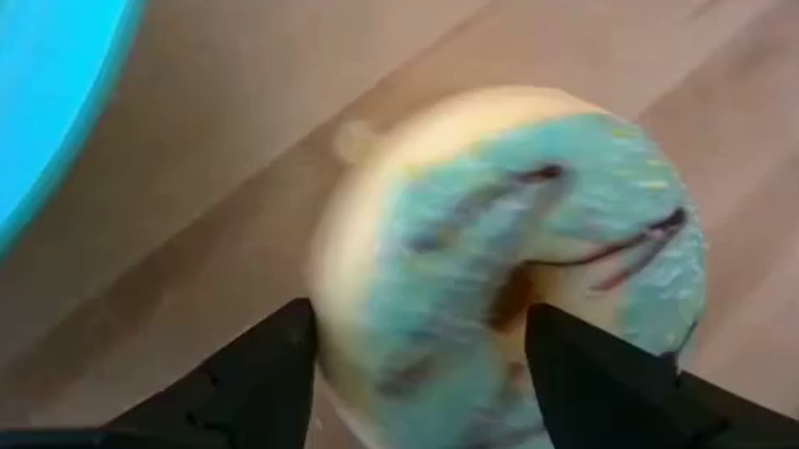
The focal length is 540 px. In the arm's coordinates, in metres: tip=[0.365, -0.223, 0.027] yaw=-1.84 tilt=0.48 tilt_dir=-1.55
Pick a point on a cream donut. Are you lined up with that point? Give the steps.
Cream donut: pixel (512, 207)
Where the gripper would land: (428, 324)
Offset right in the picture ≈ 0.010 m
Offset up in the picture ≈ 0.025 m
Picture right, in the arm's axes = (cos(yaw), sin(yaw)) = (cos(-1.84), sin(-1.84)) = (-0.266, -0.964)
Picture up, in the arm's axes = (-sin(yaw), cos(yaw)) = (0.964, -0.266)
Move = offset right × picture right + offset up × picture up = 0.010 × (-0.266, -0.964) + 0.025 × (0.964, -0.266) = (0.021, -0.016) m
Goal = tip + move = (0.365, -0.223) + (0.021, -0.016) = (0.386, -0.239) m
Length of the move = √(0.021² + (-0.016)²) = 0.026 m
Lined up (within 0.02 m)? 0.026 ≥ 0.02, so no
